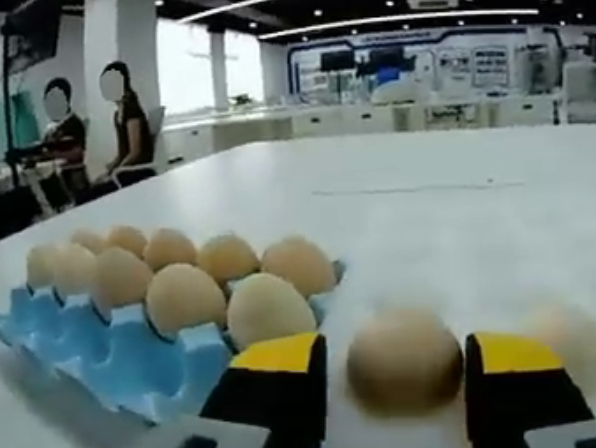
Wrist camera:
**whether the spot at pixel (x=147, y=159) is farther from the viewer than the spot at pixel (x=284, y=198)
(Y/N)**
Y

**how far is the spot at pixel (x=256, y=170) from the spot at pixel (x=180, y=376) in real life
[inches] Digits only.**
24.1

**Next: the spot at pixel (x=267, y=32) or the spot at pixel (x=180, y=376), which is closer to the camera?**
spot at pixel (x=180, y=376)

**Tell me how far into the scene the spot at pixel (x=473, y=351) sits, measured from the camera. [inches] Digits only.**
3.8

